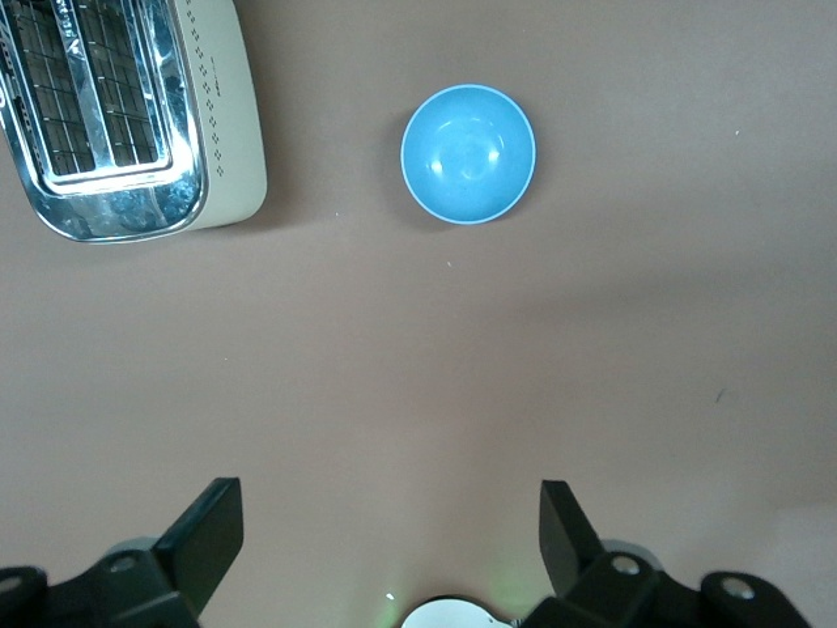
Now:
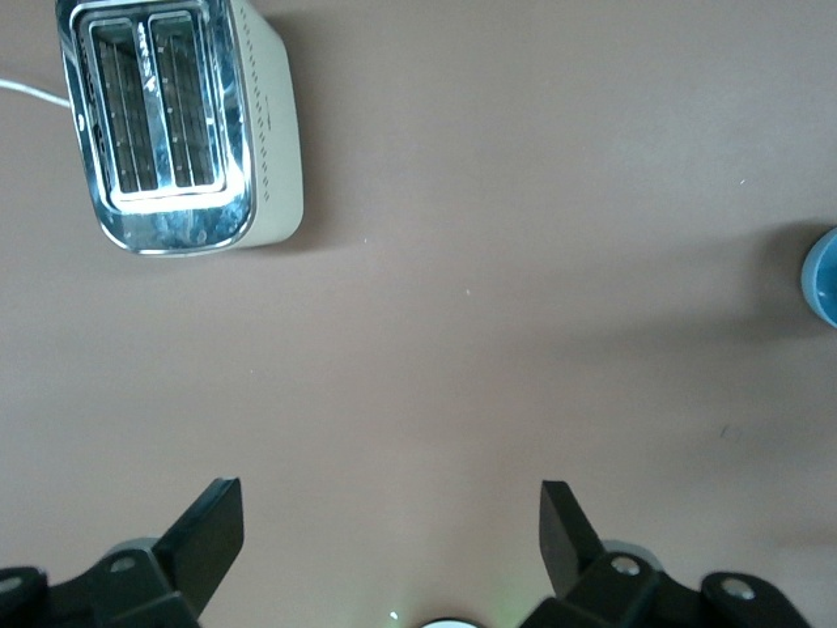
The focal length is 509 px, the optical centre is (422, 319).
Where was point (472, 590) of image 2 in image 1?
[468, 567]
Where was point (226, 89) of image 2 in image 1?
[164, 54]
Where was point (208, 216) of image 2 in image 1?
[154, 197]
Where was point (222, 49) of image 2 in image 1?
[153, 2]
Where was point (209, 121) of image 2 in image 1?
[146, 89]
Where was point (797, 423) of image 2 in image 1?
[795, 384]
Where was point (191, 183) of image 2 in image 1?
[135, 161]
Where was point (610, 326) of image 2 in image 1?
[600, 293]
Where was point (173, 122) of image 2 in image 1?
[107, 91]
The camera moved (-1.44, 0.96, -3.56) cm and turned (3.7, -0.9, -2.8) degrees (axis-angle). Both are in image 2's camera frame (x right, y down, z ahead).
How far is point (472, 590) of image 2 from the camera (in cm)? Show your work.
In image 1: (468, 567)
Lens distortion: small
Without the rotation = (468, 567) rotated by (-3.7, 0.9, 2.8) degrees = (464, 612)
Parallax in y = 612 - 590 = 22 px
Pixels from centre = 612 - 319 = 293 px
Depth = (focal length · move down - pixels from centre · move ahead) / parallax = (509 · 0.96 - 293 · (-3.56)) / 22 = (488.64 - (-1043.08)) / 22 = 1531.72 / 22 = 69.6 cm
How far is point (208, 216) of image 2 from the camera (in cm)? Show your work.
In image 1: (154, 197)
Lens distortion: small
Without the rotation = (154, 197) rotated by (-3.7, 0.9, 2.8) degrees = (173, 220)
Parallax in x = 173 - 208 = -35 px
Pixels from centre = 173 - 422 = -249 px
Depth = (focal length · move right - pixels from centre · move ahead) / parallax = (509 · (-1.44) - (-249) · (-3.56)) / (-35) = (-732.96 - 886.44) / (-35) = -1619.4 / (-35) = 46.3 cm
